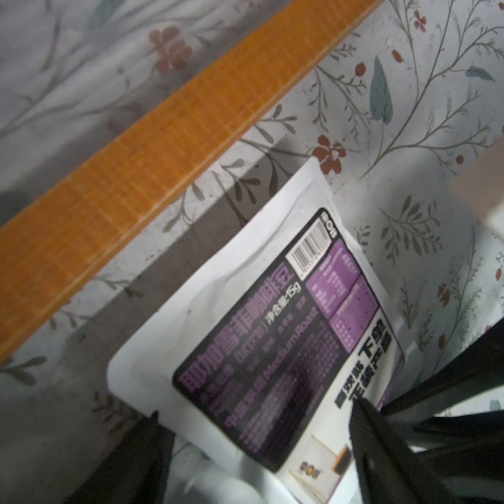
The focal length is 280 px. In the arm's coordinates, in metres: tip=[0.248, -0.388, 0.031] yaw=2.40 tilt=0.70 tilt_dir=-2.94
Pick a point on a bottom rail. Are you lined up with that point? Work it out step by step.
Bottom rail: at (103, 204)
Going straight down, the gripper lands at: (243, 394)
Offset right in the picture ≈ -0.048 m
Offset up in the picture ≈ 0.059 m
Picture right, in the arm's axes = (cos(yaw), sin(yaw)) = (cos(2.40), sin(2.40)) = (-0.737, 0.675)
Picture up, in the arm's axes = (-sin(yaw), cos(yaw)) = (-0.675, -0.737)
Move = offset right × picture right + offset up × picture up = -0.048 × (-0.737, 0.675) + 0.059 × (-0.675, -0.737) = (-0.004, -0.076) m
Target = tip + move = (0.248, -0.388) + (-0.004, -0.076) = (0.244, -0.464) m
Length of the move = √((-0.004)² + (-0.076)²) = 0.076 m
Lined up (within 0.02 m)? 0.076 ≥ 0.02, so no
